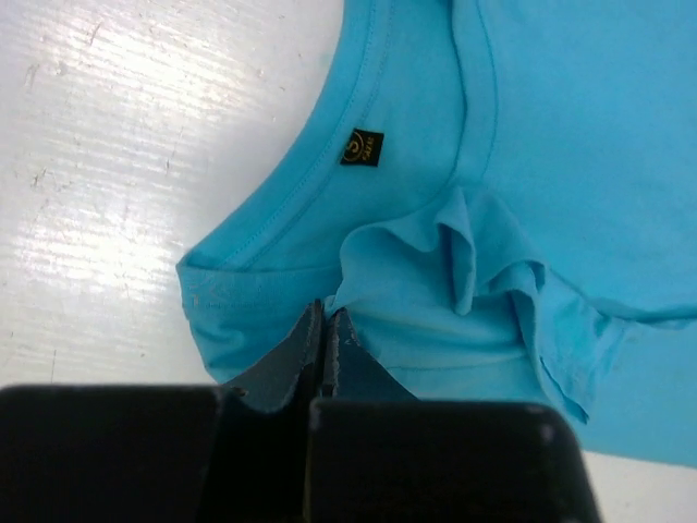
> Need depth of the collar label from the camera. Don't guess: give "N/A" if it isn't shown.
19.2 cm.
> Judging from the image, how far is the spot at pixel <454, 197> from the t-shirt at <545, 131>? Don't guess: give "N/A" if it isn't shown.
5.9 cm.
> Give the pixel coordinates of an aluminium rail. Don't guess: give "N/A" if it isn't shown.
N/A
